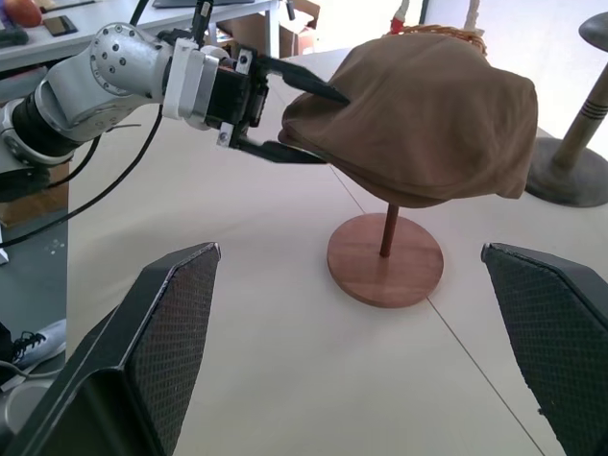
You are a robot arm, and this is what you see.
Between the darker stand at pixel column 582, row 160 and the point at column 178, row 115, the nearer to the camera turns out to be the point at column 178, row 115.
The point at column 363, row 315 is at a depth of 405 mm.
The segment joining the darker stand at pixel column 582, row 160 and the point at column 543, row 356 has a length of 638 mm.
The camera depth at the point at column 388, row 342 is 384 mm.
